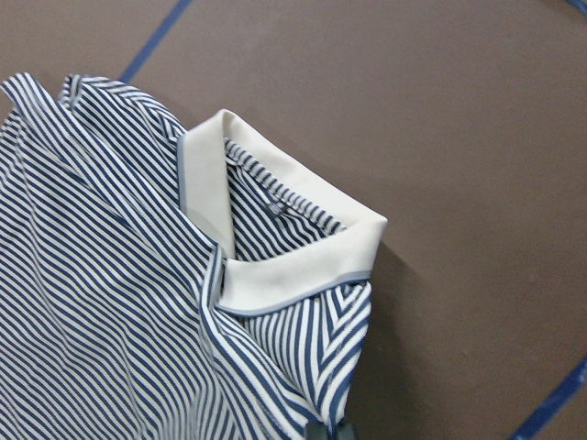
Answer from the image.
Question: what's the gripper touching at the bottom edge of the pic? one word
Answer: Fabric

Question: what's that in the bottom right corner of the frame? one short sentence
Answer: It's a blue line, likely tape, on the brown surface.

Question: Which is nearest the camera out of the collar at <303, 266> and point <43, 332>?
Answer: The collar at <303, 266>

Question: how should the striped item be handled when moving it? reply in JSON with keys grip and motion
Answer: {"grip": "gentle pinch on a folded edge", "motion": "lift slowly and avoid dragging or yanking"}

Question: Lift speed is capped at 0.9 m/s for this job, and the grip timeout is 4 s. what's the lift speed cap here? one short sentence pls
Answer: The lift speed cap is 0.9 m/s.

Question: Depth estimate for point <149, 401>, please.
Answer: 28.2 centimetres

